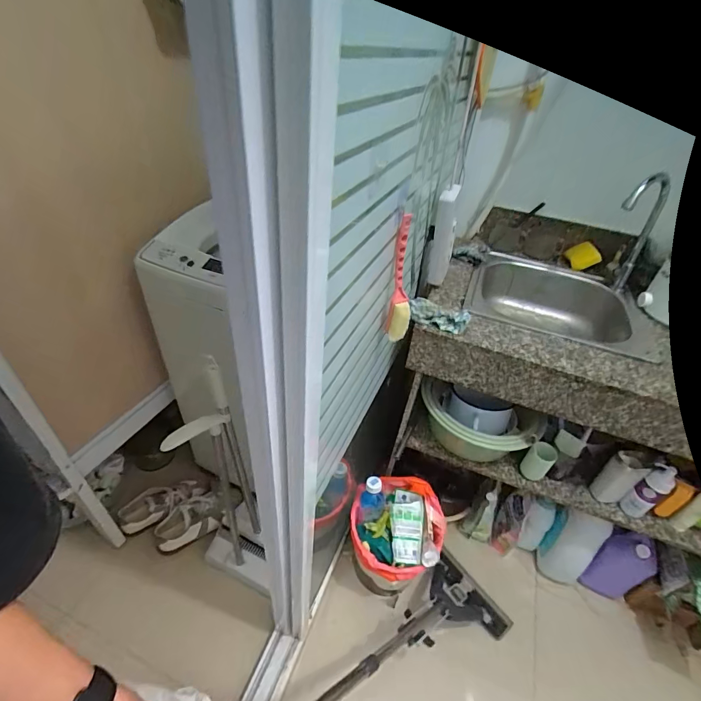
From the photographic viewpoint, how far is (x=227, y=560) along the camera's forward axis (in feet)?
3.489

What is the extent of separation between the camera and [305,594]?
100.6 centimetres

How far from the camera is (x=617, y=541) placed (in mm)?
1080

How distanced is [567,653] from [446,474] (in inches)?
27.99

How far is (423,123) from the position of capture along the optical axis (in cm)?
53.4

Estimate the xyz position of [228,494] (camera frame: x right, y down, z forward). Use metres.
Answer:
(-0.390, 0.460, 1.221)

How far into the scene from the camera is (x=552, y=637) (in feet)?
4.081

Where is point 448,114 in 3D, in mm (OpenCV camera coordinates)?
(174, -421, 681)

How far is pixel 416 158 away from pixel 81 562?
1.294m

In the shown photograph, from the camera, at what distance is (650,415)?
28.30 inches

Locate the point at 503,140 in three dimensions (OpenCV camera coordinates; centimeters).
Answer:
(44.3, -61.0, 110.7)

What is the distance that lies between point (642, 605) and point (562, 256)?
3.483ft

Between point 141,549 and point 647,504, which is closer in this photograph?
point 647,504

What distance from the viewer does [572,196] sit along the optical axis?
3.544ft

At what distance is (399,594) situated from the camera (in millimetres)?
1109

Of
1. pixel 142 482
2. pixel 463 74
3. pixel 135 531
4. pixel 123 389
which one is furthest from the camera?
pixel 142 482

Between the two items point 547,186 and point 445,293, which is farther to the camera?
point 547,186

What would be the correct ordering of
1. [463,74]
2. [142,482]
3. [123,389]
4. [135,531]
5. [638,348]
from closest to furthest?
[463,74] < [638,348] < [123,389] < [135,531] < [142,482]

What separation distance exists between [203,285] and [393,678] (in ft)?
6.617

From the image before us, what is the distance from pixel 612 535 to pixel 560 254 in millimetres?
816

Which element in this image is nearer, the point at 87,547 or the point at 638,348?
the point at 638,348

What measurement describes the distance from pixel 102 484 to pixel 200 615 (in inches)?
19.38

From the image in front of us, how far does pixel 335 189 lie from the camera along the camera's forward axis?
0.340 metres
